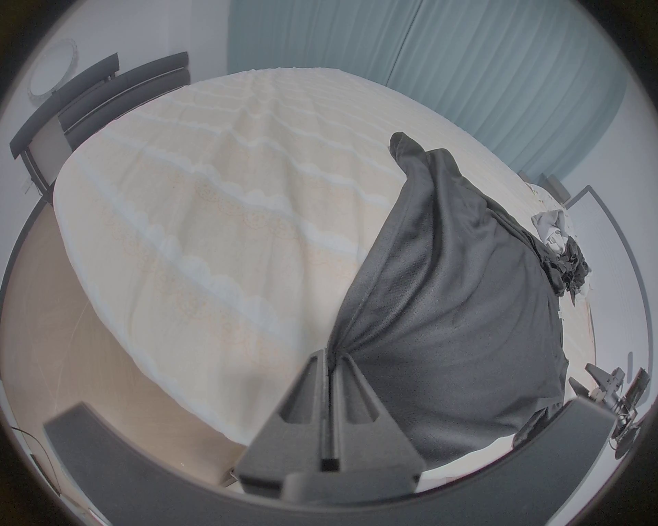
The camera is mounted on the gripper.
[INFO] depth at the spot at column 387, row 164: 21.7 cm.
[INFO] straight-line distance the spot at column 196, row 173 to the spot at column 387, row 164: 22.8 cm.
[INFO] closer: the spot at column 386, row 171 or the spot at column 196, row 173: The spot at column 196, row 173.
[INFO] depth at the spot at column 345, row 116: 28.0 cm.
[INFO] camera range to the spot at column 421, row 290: 12.9 cm.
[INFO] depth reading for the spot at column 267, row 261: 11.9 cm.
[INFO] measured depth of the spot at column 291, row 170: 16.6 cm.
